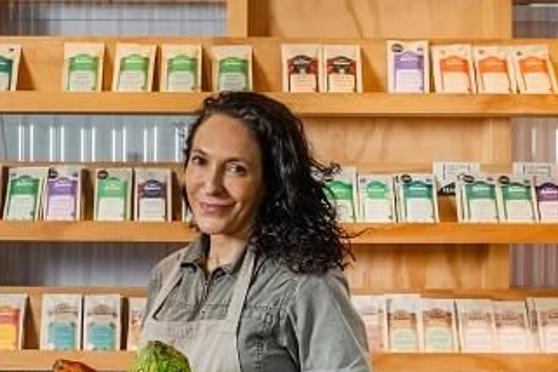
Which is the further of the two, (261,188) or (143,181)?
(143,181)

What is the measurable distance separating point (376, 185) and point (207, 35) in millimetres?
815

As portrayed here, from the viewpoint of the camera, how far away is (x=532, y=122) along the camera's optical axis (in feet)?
12.0

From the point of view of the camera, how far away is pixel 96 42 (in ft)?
11.3

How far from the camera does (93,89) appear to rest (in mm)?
3341

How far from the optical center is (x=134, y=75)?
3.35 metres

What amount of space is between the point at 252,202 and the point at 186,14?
2.02 metres

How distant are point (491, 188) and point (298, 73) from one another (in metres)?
0.71

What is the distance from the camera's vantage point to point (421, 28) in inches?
143

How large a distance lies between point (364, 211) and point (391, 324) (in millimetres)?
367

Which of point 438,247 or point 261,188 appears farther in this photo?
point 438,247

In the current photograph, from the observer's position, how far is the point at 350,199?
3.32 metres

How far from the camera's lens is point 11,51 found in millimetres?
3404

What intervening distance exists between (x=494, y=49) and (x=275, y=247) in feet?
6.37

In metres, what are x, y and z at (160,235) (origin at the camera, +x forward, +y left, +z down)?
(3.21, 0.36, 0.15)

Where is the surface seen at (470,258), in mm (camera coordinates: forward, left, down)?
(3546, -639, 242)

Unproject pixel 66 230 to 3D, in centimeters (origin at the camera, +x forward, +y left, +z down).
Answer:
(321, 65, 14)

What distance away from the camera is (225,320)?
1.71 meters

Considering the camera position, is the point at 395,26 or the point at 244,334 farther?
the point at 395,26

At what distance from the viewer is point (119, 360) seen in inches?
126

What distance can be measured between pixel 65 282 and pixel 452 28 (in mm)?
1577
